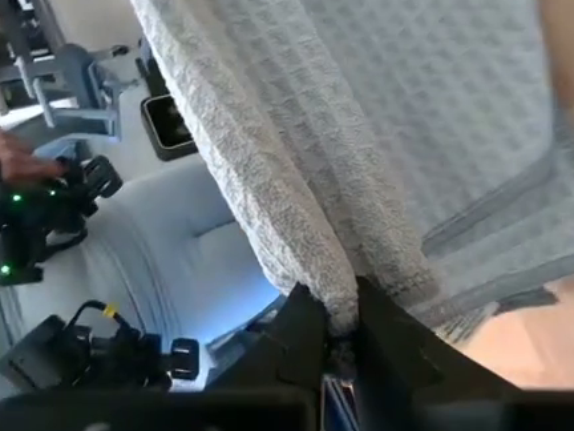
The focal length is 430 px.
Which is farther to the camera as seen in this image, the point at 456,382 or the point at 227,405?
the point at 456,382

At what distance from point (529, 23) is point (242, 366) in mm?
127

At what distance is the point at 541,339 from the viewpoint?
16.6 cm

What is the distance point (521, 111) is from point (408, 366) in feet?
0.352

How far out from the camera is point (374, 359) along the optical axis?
71mm

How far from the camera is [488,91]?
0.139 m

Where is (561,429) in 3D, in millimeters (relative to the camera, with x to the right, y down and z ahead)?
(23, 18, 34)

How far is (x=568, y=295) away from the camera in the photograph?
0.149 m

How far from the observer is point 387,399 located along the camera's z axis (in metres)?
0.065

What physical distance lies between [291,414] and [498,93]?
0.442 feet

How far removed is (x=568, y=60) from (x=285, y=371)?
11.9cm

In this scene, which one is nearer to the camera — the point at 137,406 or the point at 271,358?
the point at 137,406

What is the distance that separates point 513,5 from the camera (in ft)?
0.417

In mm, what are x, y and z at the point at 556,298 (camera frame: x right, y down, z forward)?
(99, 30, 154)

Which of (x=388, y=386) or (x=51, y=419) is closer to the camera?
(x=51, y=419)

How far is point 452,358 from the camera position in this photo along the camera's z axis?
63 mm

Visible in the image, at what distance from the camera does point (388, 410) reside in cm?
6.4

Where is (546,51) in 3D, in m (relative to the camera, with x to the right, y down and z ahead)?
(0.076, -0.048, 0.124)

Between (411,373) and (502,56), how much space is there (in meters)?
0.115

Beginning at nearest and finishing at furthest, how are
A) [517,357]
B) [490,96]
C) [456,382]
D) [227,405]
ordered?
[227,405] < [456,382] < [490,96] < [517,357]

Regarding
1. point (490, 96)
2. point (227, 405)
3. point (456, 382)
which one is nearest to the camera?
point (227, 405)

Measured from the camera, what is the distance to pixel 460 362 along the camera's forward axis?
0.062 m
